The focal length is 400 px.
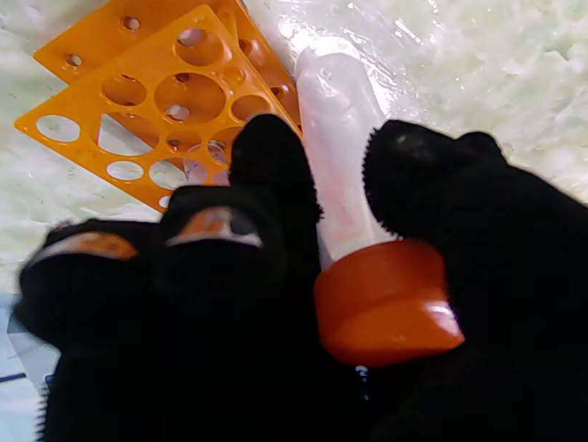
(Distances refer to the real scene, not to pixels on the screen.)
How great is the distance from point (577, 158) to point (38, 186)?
1.499ft

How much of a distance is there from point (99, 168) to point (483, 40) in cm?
22.9

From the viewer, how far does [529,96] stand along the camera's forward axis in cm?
28.3

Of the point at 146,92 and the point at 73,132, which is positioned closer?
the point at 146,92

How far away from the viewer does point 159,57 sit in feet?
0.495

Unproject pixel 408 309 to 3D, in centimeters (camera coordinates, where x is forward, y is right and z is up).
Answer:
(7.4, 2.2, -1.6)

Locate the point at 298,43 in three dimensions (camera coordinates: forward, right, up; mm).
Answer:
(215, 2, 98)

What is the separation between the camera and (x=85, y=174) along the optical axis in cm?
27.3

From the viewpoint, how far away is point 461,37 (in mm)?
228

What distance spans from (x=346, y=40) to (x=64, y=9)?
0.140 m

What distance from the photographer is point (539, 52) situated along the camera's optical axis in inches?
9.75

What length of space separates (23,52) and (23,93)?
0.028 meters

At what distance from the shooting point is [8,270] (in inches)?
14.34

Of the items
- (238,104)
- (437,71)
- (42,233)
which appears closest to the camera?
(238,104)

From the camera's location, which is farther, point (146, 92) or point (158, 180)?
point (158, 180)

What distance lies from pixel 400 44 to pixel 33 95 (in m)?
0.206

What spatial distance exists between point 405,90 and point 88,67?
0.187 meters

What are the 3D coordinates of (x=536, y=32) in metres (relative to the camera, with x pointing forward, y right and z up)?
(0.234, 0.148, 0.115)

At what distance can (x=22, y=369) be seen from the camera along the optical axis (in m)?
0.478

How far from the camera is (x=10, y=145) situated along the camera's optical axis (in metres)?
0.241

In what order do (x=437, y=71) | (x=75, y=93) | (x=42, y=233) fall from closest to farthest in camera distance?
(x=75, y=93) < (x=437, y=71) < (x=42, y=233)

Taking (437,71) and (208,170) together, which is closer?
(208,170)

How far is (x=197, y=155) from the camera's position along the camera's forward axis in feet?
0.667
